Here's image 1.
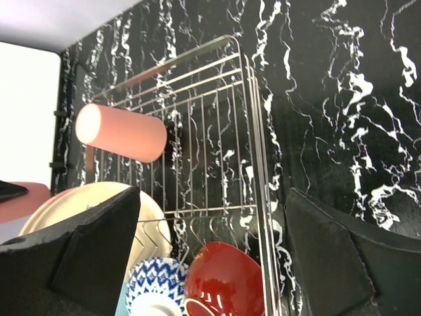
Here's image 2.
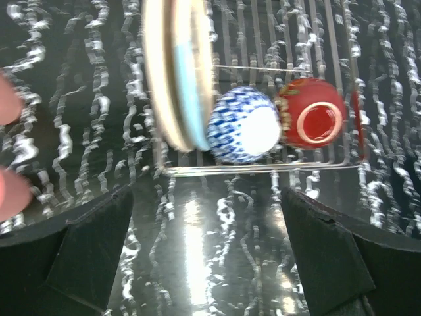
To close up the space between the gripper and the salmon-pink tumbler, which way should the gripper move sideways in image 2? left
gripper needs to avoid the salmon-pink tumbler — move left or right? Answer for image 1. right
